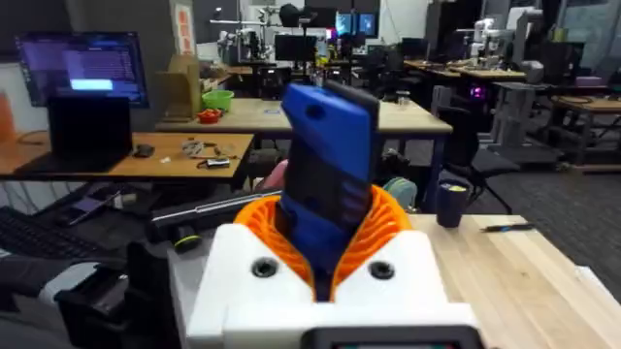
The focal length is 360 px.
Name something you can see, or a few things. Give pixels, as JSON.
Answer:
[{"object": "blue screwdriver", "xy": [325, 189]}]

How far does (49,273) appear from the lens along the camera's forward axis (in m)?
0.359

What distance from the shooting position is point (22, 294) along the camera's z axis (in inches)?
13.90
